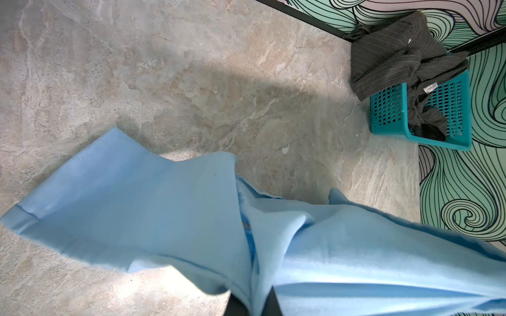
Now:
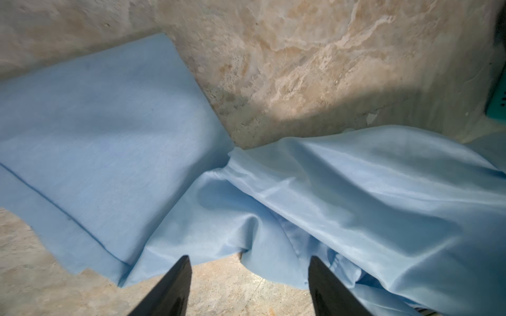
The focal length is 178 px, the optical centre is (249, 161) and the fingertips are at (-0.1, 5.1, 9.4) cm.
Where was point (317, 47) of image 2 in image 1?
[238, 121]
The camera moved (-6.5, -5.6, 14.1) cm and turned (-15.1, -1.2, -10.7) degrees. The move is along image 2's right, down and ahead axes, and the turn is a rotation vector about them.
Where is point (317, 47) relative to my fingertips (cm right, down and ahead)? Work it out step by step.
In image 1: (238, 121)
Lens distortion: small
With the camera's turn undone = (238, 121) rotated by (15.1, 1.2, 10.7) degrees = (254, 66)
Parallax in x = 254 - 317 = -63 px
Pixels from centre = 254 - 249 = 5 px
Depth = (focal length × move right - pixels from centre × move ahead) / parallax = (178 × (-6.5) - 5 × 14.1) / (-63) = (-1157 - 70.5) / (-63) = -1227.5 / (-63) = 19.5 cm
Right of the camera ≈ 7.5 cm
Down from the camera ≈ -11.8 cm
From the fingertips = (right, down, depth) - fingertips = (7.5, -11.8, 19.5) - (-0.1, 5.1, 9.4) = (7.6, -16.9, 10.1) cm
Between the fingers? no
